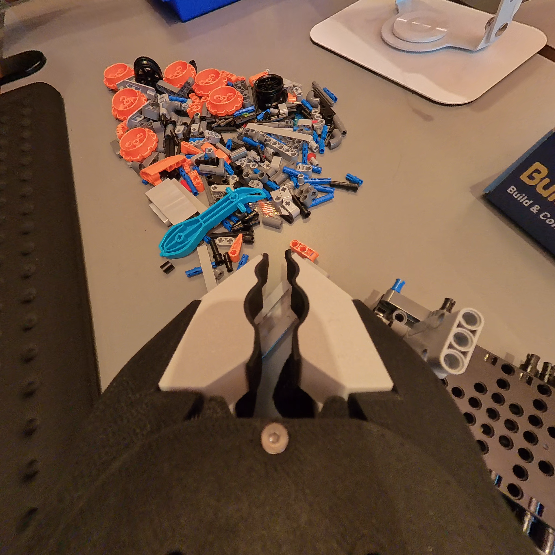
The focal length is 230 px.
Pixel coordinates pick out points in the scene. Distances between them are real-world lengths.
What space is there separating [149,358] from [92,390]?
12.4 centimetres

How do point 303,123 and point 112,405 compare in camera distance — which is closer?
point 112,405

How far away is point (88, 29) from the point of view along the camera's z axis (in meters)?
0.37

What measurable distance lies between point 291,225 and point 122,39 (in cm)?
42.1

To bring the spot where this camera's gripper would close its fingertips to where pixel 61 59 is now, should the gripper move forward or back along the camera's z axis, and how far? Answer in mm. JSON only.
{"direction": "forward", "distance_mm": 185}

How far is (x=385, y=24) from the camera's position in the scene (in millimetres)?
282

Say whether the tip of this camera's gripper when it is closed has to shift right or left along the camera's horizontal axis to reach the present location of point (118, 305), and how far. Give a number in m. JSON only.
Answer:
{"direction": "left", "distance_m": 0.123}

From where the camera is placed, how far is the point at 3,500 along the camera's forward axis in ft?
0.39

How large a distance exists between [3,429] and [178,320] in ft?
0.49

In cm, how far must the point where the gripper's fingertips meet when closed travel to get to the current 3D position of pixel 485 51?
33.5

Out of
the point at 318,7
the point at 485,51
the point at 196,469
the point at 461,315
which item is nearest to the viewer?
the point at 196,469

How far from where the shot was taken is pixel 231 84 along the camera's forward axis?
27.0 centimetres

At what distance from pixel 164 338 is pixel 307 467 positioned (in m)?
0.06

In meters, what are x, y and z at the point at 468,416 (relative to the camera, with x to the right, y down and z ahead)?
(0.095, 0.069, 0.116)

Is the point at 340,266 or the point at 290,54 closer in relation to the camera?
the point at 340,266

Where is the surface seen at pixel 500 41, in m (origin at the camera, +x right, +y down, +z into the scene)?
(0.245, -0.260, 0.256)

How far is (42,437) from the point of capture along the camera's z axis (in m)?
0.13

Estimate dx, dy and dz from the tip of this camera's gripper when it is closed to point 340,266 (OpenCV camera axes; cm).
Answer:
(4.7, 0.6, 2.4)

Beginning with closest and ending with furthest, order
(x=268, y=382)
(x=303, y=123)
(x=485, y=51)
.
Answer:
(x=268, y=382) → (x=303, y=123) → (x=485, y=51)

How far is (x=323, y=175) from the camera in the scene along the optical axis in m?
0.21

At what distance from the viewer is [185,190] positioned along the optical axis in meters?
0.21

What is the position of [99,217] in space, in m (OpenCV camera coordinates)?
(-0.165, -0.056, 0.216)

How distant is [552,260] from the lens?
0.531 feet

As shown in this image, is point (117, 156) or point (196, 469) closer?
point (196, 469)

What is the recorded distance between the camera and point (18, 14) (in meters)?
0.41

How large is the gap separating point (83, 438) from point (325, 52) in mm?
405

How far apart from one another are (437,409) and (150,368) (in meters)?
0.08
